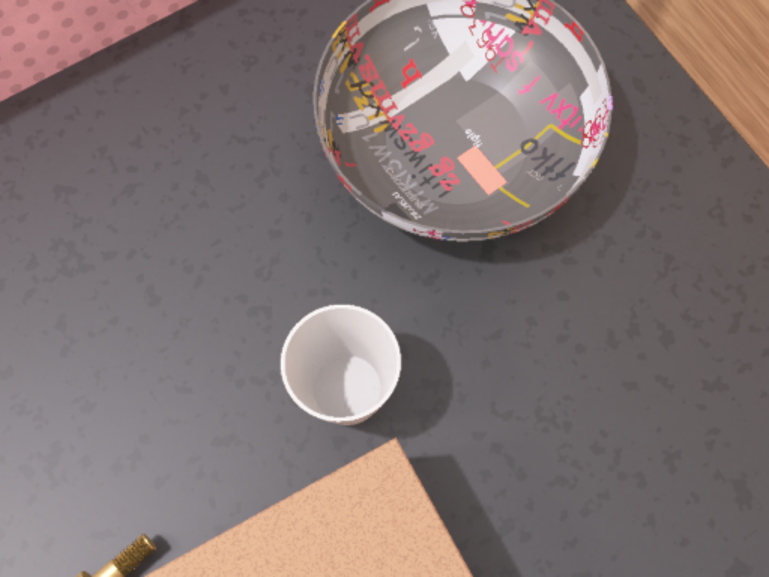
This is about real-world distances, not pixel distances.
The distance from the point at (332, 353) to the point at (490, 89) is 16.8 cm.
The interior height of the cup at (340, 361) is 5.1 cm.
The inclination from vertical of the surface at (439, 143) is 90 degrees.
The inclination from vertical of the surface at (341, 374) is 90 degrees.
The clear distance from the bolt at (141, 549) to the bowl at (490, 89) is 17.9 cm.
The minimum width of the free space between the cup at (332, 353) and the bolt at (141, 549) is 9.2 cm.
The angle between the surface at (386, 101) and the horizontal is 30 degrees.
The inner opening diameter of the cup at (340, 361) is 4.8 cm.
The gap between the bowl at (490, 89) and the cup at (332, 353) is 4.7 cm.
